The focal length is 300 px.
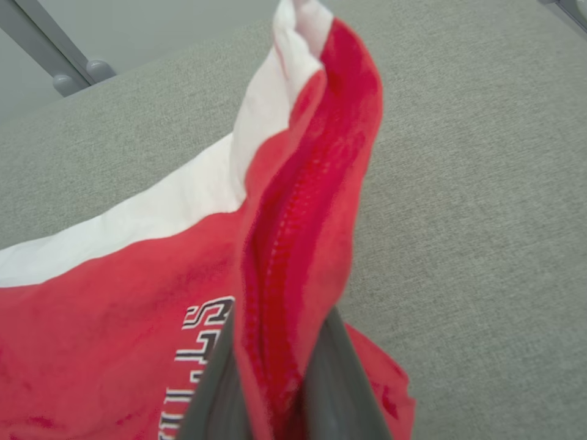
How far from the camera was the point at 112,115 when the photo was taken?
0.243 meters

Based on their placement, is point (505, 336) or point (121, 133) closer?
point (505, 336)

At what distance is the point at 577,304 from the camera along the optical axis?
15.5 centimetres

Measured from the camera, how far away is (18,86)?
490mm

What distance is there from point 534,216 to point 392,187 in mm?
77

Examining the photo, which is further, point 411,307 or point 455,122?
point 455,122

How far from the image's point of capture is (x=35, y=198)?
0.210m

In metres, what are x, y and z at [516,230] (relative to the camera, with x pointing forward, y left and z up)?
(0.171, -0.122, -0.006)

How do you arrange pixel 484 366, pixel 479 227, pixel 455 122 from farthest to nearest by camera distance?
pixel 455 122
pixel 479 227
pixel 484 366

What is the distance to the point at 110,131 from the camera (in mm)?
234

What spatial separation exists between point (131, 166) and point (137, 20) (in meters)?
0.406

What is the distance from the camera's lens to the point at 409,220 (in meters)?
0.177

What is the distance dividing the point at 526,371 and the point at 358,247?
0.312 feet

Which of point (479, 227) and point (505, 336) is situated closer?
point (505, 336)

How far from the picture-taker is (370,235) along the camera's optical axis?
175mm

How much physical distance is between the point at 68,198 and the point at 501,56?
0.335m

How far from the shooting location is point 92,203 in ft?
0.660

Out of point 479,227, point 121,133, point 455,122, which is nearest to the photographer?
point 479,227

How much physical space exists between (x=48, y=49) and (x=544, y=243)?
2.247ft

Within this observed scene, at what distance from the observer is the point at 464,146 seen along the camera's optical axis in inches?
7.67

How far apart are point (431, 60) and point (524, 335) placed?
19.2 cm

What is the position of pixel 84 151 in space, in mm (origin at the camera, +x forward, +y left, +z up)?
(227, 166, 55)

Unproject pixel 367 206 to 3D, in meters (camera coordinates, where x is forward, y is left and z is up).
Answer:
(0.182, -0.043, 0.008)
